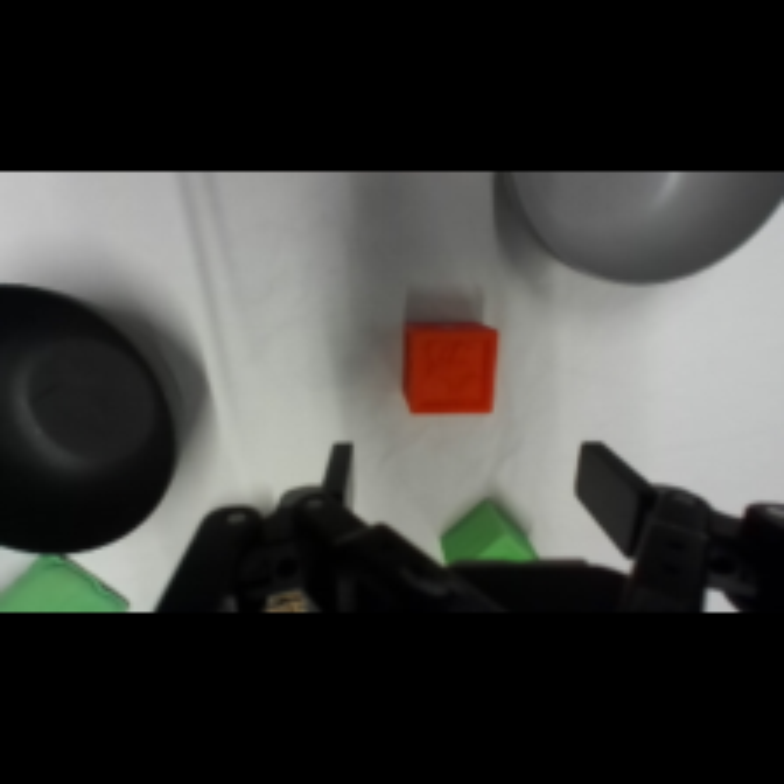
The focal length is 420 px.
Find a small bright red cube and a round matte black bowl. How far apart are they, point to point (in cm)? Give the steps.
Small bright red cube: pixel (449, 369), depth ≈ 27.3 cm
Round matte black bowl: pixel (89, 446), depth ≈ 32.5 cm
Difference in the image plane ≈ 27.6 cm
Depth difference = 32.5 - 27.3 = 5.2 cm
Straight-line distance = sqrt(difference in the image plane^2 + depth difference^2) = sqrt(27.6^2 + 5.2^2) = 28.1 cm
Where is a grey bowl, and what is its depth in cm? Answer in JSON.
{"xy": [628, 225], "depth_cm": 30.2}
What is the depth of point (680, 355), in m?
0.327
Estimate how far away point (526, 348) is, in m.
0.321
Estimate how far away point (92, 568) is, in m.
0.353
